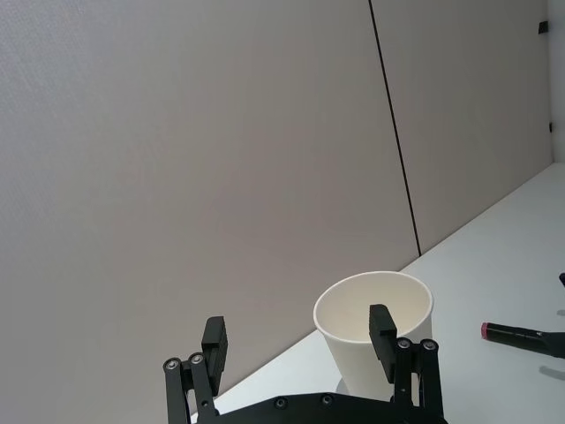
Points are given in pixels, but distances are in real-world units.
The distance separating pixel (196,38) and pixel (83,406) is roughly 346 millimetres.
The distance separating pixel (50,309) and pixel (297,199) is roughly 255 millimetres.
The distance separating pixel (472,209) and pixel (490,25) is roughly 287 millimetres.
Given pixel (50,309) and pixel (490,25), the farther one from the lens is pixel (490,25).
Between pixel (196,38) and pixel (472,319), the greater distance from the camera belongs to pixel (472,319).
From where the picture was taken, pixel (297,199) is about 398 millimetres away.
The camera depth at pixel (83,406) is 303 millimetres.
